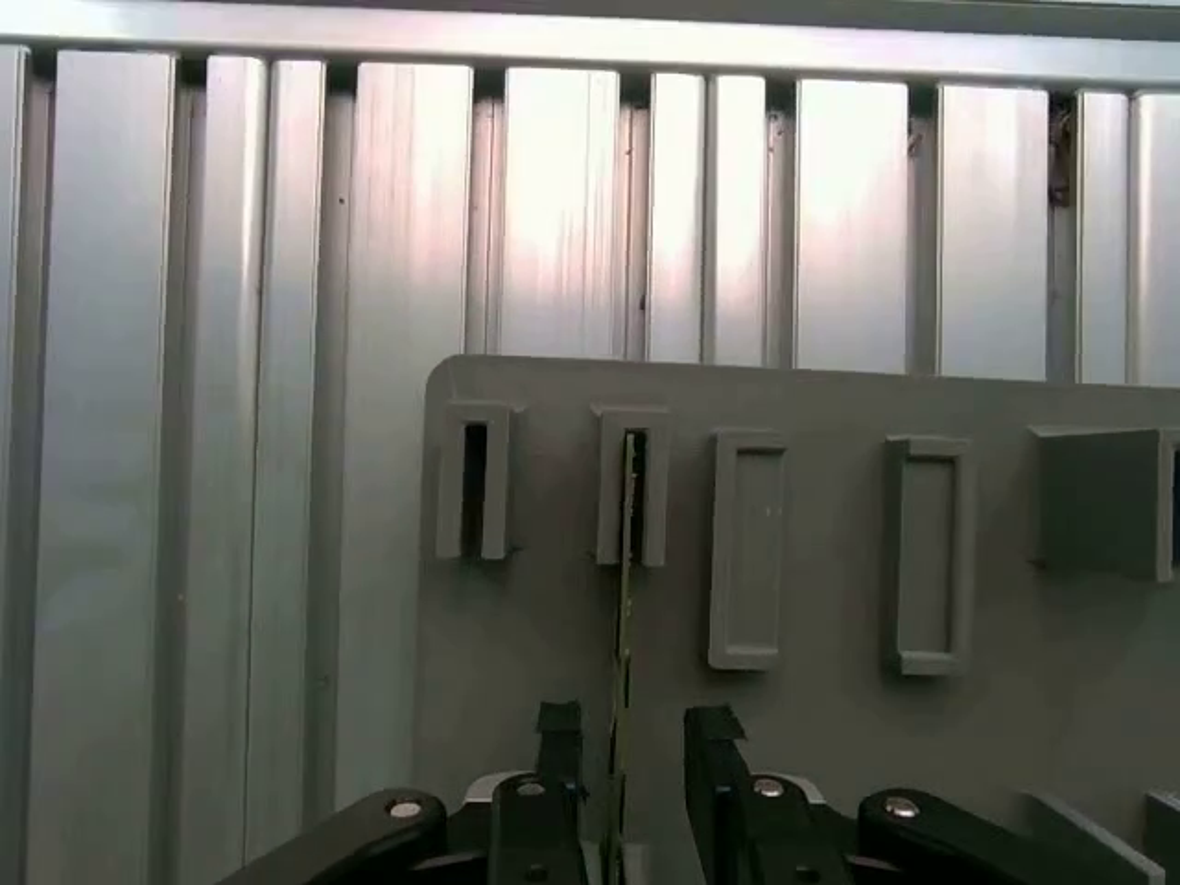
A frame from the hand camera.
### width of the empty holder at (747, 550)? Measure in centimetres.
Roughly 1.8 centimetres.

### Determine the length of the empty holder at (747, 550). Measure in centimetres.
Roughly 5.8 centimetres.

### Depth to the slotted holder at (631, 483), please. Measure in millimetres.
Roughly 166 millimetres.

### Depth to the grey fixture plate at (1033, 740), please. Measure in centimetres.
Roughly 18.9 centimetres.

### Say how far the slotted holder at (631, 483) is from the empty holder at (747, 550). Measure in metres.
Roughly 0.037 metres.

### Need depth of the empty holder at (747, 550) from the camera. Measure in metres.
Roughly 0.180 metres.

